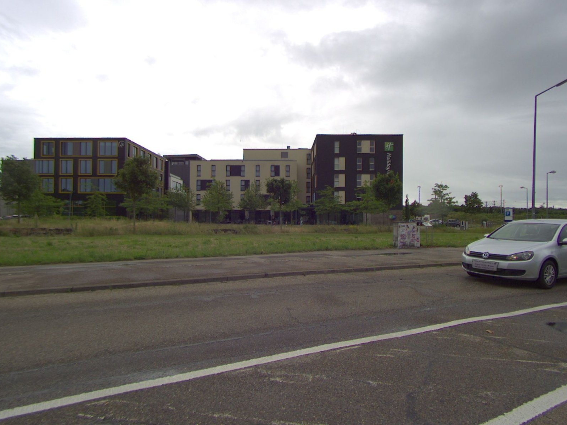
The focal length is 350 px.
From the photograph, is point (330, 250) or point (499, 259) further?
point (330, 250)

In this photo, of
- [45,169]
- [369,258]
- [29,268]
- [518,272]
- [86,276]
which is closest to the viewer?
[86,276]

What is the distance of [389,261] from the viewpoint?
10.1 m

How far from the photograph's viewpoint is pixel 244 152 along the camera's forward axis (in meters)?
77.7

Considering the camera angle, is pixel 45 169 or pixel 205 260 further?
pixel 45 169

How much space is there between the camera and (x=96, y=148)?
6494 cm

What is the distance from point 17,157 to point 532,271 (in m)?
39.4

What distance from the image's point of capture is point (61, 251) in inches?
397

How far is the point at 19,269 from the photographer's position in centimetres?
739

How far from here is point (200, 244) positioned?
45.2ft

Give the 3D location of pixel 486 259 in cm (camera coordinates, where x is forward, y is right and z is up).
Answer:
(895, 502, -113)

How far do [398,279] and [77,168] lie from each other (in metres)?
71.6

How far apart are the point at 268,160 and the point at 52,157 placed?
42.3 meters

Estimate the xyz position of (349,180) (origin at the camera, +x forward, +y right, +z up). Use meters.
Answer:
(64.93, 11.97, 5.65)

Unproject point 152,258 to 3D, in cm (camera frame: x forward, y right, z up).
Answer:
(967, -371, -124)

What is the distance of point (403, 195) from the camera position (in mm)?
71109

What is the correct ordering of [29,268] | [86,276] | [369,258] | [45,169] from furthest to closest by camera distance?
[45,169] > [369,258] > [29,268] > [86,276]

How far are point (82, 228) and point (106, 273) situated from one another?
1706 centimetres

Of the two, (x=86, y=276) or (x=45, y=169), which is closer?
(x=86, y=276)

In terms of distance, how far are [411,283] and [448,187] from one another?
131ft

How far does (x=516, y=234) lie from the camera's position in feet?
29.8

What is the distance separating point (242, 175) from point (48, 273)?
225 feet

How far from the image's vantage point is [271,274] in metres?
7.91
